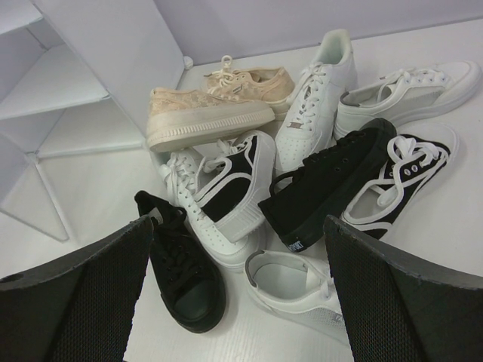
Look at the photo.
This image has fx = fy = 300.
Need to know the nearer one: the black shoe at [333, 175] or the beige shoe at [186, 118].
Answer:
black shoe
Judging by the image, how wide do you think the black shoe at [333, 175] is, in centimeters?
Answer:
7.5
